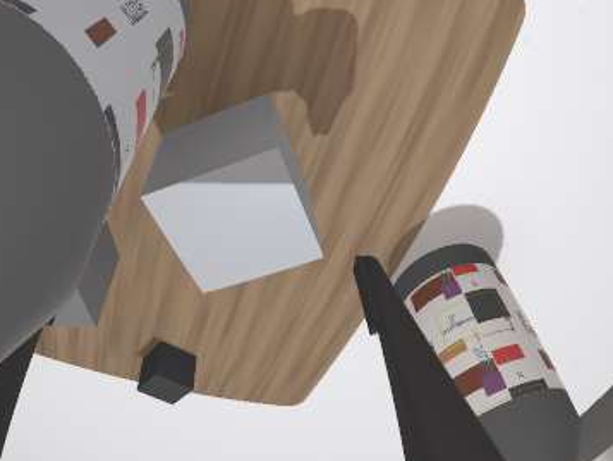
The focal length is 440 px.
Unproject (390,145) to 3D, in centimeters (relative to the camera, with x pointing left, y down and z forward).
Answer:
(-3.4, -3.3, 17.5)

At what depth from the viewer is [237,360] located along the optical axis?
251 millimetres

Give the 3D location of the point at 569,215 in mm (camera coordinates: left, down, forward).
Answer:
(-145, -2, 217)

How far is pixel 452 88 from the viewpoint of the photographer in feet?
0.534

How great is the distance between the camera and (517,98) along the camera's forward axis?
17.0 cm

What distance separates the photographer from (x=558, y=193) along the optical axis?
0.206 meters

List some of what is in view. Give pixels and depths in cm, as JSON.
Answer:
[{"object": "cube", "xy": [232, 196], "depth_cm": 12.9}]

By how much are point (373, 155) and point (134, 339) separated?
164 millimetres

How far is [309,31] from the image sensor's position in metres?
0.143

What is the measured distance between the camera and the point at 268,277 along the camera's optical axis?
8.34 inches

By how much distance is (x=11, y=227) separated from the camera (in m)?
0.036

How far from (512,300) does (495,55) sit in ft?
0.351

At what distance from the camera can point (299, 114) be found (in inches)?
6.38
